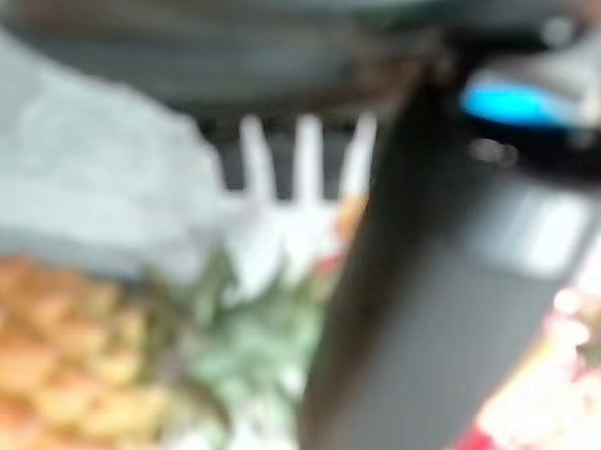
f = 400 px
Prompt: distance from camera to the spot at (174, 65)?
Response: Close to 7.2 cm.

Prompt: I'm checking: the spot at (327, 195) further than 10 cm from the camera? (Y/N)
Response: Y

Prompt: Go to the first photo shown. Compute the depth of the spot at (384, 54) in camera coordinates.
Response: Around 6.6 cm.

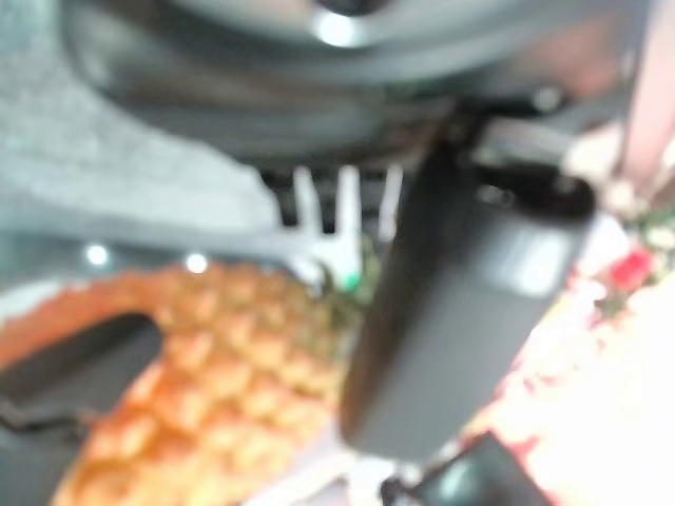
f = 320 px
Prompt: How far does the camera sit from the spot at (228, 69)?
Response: About 8.2 cm.

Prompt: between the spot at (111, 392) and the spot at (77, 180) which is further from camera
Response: The spot at (77, 180), by depth.

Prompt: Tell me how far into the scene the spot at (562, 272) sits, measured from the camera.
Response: About 8.7 cm.

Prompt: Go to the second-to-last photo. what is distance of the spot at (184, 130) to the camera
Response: Roughly 59.9 cm from the viewpoint.

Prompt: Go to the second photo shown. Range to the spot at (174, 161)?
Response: Approximately 53.1 cm.

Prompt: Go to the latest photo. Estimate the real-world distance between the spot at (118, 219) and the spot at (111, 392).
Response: approx 58.3 cm

